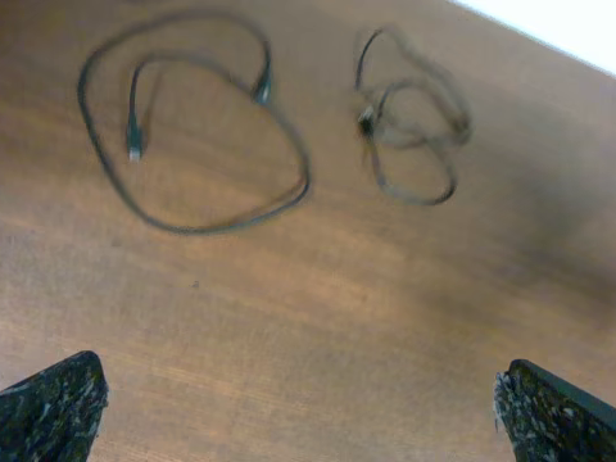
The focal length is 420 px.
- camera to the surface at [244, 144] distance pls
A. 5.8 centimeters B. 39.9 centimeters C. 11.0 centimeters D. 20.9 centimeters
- B
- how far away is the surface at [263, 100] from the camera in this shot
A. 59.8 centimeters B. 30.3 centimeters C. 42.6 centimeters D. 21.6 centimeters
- C
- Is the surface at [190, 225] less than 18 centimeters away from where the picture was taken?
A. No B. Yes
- A
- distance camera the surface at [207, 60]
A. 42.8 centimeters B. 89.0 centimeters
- A
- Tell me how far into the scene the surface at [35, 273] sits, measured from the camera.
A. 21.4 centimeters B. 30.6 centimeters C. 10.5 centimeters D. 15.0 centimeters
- B
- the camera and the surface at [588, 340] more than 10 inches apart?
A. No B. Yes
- B
